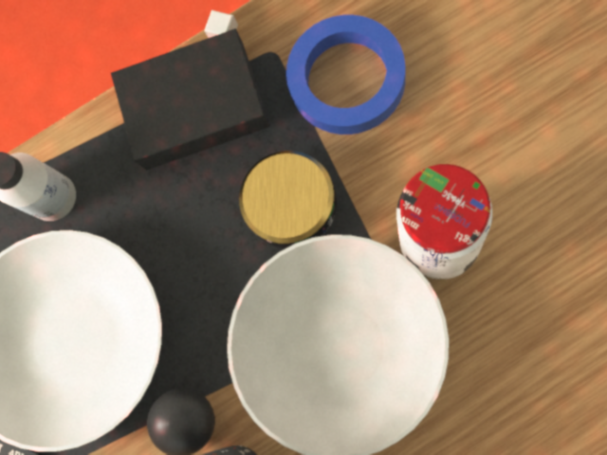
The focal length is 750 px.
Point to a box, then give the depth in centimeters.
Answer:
(189, 100), 70.4 centimeters

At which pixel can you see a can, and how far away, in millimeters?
(287,198), 667 millimeters

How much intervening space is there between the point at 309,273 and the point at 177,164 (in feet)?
0.56

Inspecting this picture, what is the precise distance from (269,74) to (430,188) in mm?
250

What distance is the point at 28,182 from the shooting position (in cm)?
66.2

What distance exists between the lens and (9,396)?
2.253ft

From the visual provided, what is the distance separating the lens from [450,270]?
616mm

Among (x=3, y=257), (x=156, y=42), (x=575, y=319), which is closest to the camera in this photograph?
(x=575, y=319)

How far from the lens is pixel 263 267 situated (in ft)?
2.10

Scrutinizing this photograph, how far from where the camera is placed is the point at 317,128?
715 mm

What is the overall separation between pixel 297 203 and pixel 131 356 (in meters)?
0.20

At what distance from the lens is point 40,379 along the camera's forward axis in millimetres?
698

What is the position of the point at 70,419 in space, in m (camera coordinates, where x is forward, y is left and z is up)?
(0.675, 0.205, -0.169)

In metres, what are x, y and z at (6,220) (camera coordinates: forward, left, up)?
(0.742, 0.286, 0.007)

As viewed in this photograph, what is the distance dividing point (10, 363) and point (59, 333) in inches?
1.97

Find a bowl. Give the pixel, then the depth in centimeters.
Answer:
[56, 340], 70.4 centimeters

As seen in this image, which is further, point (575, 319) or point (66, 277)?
point (66, 277)

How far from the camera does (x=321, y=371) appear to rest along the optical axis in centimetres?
66.2

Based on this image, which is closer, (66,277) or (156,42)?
(66,277)

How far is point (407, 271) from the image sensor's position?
2.083 ft
